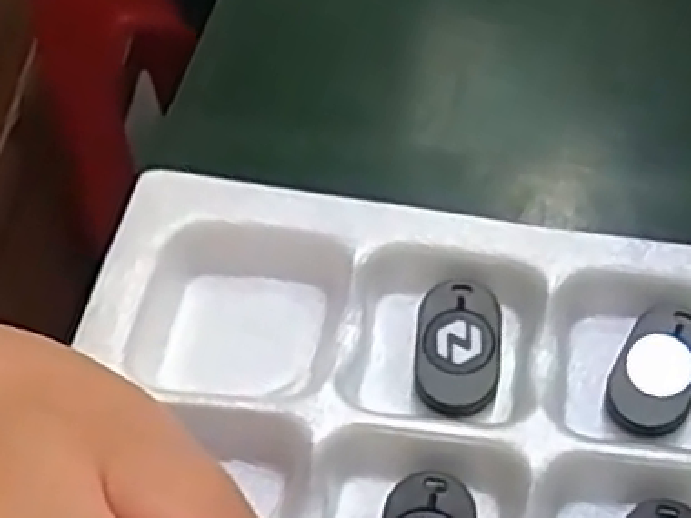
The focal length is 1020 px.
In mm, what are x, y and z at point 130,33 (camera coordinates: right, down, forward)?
(-162, -170, 841)

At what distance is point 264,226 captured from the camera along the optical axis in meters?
0.230

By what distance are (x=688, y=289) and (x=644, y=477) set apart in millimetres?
45

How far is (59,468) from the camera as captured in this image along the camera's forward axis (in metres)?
0.154

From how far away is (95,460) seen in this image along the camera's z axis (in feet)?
0.517

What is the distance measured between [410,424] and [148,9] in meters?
0.691

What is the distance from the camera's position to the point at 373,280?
0.226 m

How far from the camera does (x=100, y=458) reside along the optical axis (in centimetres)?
15.8

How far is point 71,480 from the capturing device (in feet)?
0.501

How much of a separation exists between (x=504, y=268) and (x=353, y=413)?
0.048 metres

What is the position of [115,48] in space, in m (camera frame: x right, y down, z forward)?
(-0.174, -0.160, 0.845)

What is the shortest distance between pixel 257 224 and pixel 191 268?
18 millimetres

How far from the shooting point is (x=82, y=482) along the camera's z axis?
0.153 meters

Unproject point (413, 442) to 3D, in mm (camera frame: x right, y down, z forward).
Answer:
(13, 36, 198)

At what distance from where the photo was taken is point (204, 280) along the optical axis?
23.4 centimetres

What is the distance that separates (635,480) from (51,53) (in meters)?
0.752

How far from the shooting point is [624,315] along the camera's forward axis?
0.220 meters

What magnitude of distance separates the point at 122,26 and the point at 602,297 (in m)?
0.687
